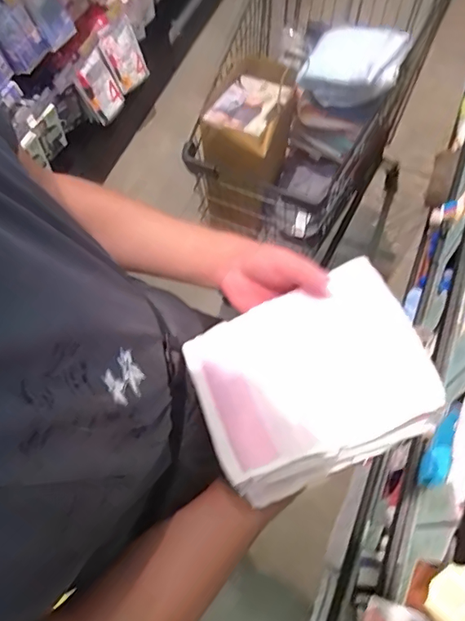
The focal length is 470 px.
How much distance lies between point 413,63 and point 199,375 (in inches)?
41.74

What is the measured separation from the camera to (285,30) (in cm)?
120.3

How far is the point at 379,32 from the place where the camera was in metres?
1.006

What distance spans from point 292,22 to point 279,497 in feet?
3.899

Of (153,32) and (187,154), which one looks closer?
(187,154)

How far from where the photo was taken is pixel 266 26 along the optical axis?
3.987 ft

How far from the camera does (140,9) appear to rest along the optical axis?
1.725 m

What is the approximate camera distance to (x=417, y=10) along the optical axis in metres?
1.071

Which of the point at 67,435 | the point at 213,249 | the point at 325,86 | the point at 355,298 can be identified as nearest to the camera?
the point at 67,435

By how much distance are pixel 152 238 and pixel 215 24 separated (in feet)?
6.493

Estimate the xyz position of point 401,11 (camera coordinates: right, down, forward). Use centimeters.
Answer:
(39.2, -69.1, 108.6)

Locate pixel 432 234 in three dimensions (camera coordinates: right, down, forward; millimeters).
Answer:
(617, -232, 1444)

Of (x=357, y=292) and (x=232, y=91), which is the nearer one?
(x=357, y=292)

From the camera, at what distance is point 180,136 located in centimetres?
209.3

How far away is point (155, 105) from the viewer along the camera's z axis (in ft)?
6.833

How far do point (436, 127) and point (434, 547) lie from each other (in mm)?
1967

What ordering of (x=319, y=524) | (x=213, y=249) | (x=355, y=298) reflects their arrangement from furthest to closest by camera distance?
(x=319, y=524)
(x=213, y=249)
(x=355, y=298)

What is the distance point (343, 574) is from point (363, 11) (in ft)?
4.013

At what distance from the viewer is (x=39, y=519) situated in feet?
0.802

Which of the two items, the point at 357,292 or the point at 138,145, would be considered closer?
the point at 357,292

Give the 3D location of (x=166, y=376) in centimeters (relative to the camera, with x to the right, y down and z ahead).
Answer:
(-5.8, 5.8, 41.2)

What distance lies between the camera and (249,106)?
0.977 meters

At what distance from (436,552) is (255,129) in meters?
0.805
